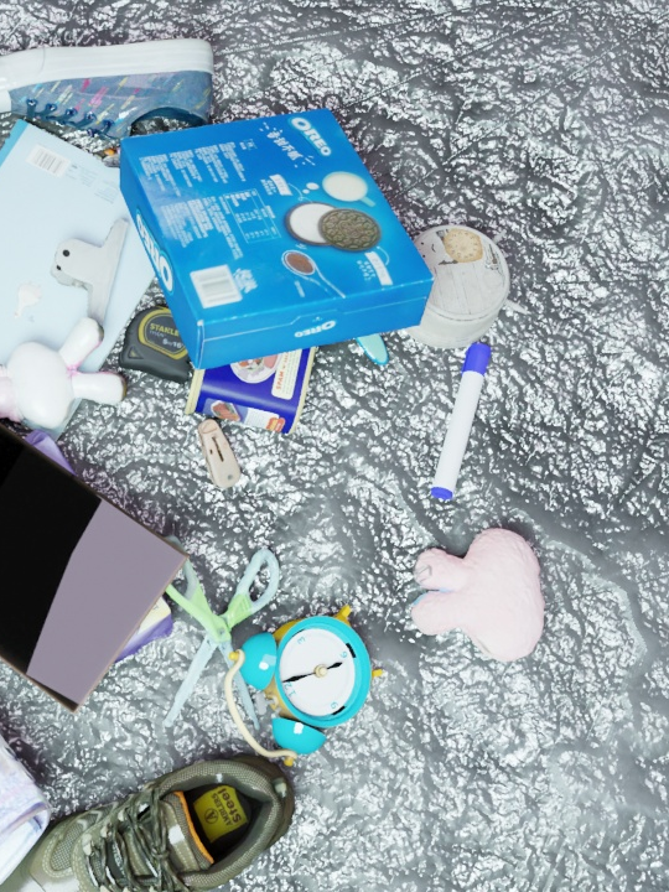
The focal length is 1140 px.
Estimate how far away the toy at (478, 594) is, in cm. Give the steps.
Opposite edges: (410, 611), (545, 611)
Physical size ≈ 10.8 cm
Size in the image = 545 - 410 = 135 px
Depth = focal length * physical size / size in the image = 1140 * 10.8 / 135 = 91.2 cm
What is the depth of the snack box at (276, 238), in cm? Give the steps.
Opposite edges: (152, 266), (397, 217)
Physical size ≈ 20.8 cm
Size in the image = sqrt((397 - 152)^2 + (266 - 217)^2) = 250 px
Depth = focal length * physical size / size in the image = 1140 * 20.8 / 250 = 94.8 cm
